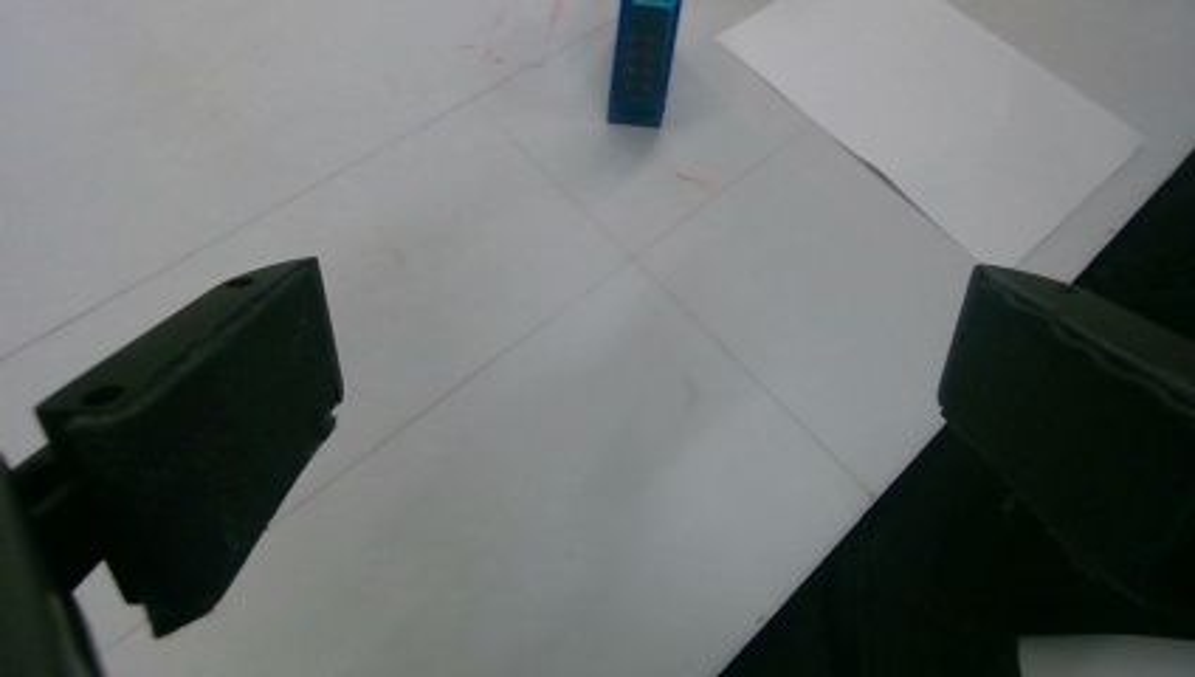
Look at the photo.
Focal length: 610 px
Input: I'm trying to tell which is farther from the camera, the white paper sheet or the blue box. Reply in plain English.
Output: Farther: the white paper sheet
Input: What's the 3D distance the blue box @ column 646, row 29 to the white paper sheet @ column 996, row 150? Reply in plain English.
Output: Around 15.2cm, point to point.
